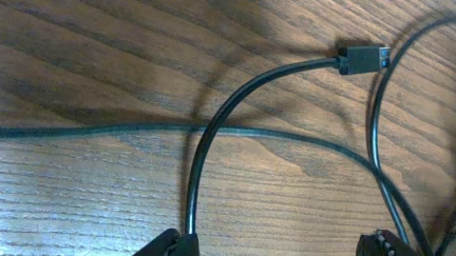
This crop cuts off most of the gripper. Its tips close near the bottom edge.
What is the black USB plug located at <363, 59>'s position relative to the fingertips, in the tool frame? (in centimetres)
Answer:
4.8cm right, 2.3cm up and 11.8cm forward in the gripper frame.
